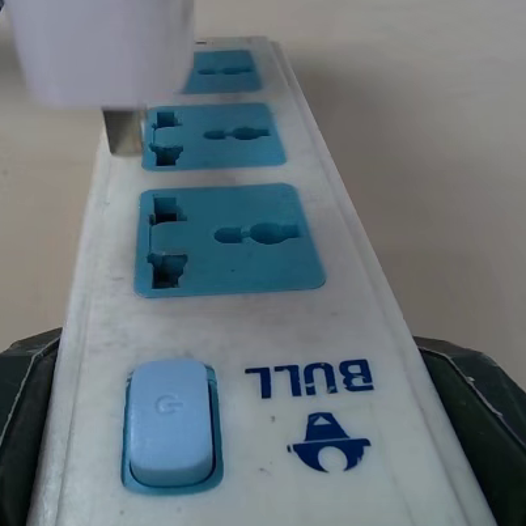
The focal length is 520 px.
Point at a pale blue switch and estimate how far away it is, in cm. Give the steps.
Pixel: (169, 423)
Endpoints: (163, 360), (174, 486)
Span in the image = √((174 - 163)² + (486 - 360)²) = 126 px
Real span ≈ 1.6 cm
Distance = focal length · real span / span in the image = 520 · 1.6 / 126 = 6.6 cm
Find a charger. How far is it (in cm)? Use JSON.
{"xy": [104, 43], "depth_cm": 6.0}
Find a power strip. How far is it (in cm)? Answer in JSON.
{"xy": [227, 253], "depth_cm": 8.9}
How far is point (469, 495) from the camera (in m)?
0.061
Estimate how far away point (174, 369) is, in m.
0.069
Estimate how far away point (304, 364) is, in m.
0.071
